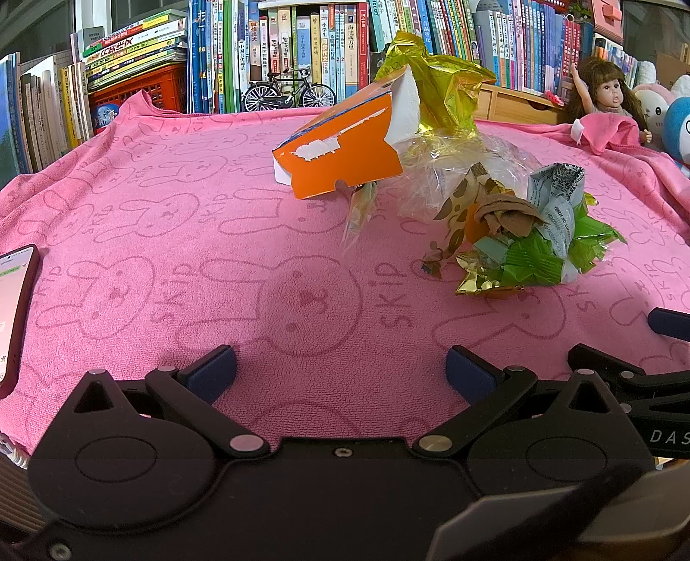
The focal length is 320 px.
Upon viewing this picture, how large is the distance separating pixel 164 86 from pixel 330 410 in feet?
1.989

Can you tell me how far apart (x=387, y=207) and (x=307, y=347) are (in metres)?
0.146

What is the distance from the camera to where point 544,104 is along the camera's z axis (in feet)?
1.709

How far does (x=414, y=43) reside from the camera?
232mm

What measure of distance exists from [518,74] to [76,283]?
0.768 m

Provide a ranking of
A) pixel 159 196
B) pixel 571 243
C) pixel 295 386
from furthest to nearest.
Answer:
1. pixel 159 196
2. pixel 571 243
3. pixel 295 386

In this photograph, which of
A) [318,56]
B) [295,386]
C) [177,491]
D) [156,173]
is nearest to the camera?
[177,491]

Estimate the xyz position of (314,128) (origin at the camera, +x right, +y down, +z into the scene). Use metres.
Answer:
(-0.021, -0.105, 0.219)

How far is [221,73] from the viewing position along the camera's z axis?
0.486 m

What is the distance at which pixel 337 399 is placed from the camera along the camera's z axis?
0.133 metres

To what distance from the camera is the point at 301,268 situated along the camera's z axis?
19.9 centimetres

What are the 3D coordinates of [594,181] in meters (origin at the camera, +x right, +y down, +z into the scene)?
(0.370, -0.135, 0.355)

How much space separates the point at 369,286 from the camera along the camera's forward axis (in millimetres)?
188

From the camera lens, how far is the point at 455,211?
0.168 m

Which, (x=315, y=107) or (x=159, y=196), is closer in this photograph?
(x=159, y=196)

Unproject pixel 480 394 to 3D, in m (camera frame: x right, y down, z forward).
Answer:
(0.050, 0.044, 0.105)

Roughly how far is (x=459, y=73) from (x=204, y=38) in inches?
18.80

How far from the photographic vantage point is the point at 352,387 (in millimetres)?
138

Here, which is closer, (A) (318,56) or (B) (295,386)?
(B) (295,386)

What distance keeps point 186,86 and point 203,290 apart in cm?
52.2

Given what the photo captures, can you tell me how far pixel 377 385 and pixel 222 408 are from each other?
0.070 m

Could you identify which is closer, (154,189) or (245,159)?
(154,189)

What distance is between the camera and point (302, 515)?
0.136ft
